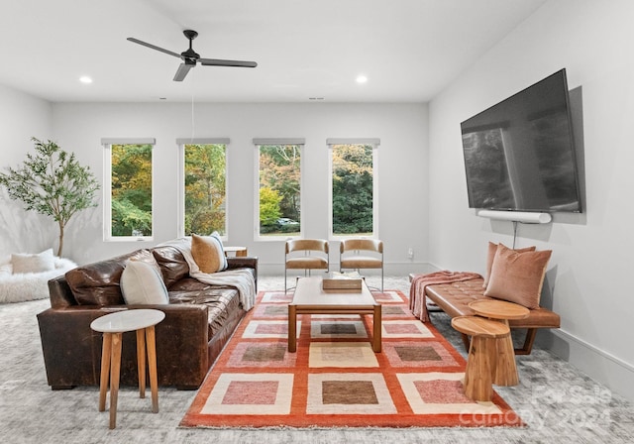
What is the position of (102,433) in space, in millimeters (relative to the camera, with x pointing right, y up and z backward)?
(-1129, -1113, -2061)

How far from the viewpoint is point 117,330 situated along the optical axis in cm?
209

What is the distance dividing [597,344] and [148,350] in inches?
118

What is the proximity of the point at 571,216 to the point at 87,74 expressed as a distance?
19.0 feet

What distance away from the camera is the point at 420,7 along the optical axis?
3471mm

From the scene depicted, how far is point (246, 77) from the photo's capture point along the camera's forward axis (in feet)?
17.3

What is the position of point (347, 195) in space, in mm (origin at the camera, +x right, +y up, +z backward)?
(526, 457, -6809)

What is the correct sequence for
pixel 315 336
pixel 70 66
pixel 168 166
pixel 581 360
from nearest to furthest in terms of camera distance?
pixel 581 360, pixel 315 336, pixel 70 66, pixel 168 166

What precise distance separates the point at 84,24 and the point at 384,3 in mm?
2862

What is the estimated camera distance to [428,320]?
13.1 feet

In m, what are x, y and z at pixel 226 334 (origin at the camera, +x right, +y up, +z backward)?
(-0.75, -0.94, -3.26)

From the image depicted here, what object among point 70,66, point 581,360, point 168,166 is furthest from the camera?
point 168,166

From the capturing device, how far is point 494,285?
3293mm

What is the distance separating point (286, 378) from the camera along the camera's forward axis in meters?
2.69

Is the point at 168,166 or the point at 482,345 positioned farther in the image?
the point at 168,166

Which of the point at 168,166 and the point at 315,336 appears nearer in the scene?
the point at 315,336

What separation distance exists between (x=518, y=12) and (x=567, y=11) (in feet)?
1.77

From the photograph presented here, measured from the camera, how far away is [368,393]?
2.46 meters

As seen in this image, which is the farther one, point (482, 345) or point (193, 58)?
point (193, 58)

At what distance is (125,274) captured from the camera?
2723 mm

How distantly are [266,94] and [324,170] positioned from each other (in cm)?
155

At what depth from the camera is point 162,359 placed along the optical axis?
2514 mm

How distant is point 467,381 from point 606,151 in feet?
5.96
